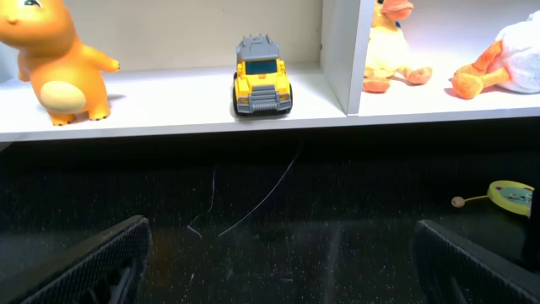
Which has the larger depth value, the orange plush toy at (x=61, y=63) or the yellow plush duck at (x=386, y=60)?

the yellow plush duck

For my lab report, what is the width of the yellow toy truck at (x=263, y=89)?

about 5.4 centimetres

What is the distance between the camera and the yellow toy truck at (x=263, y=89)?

about 27.2 centimetres

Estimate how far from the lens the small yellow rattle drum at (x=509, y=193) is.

about 30.2 centimetres

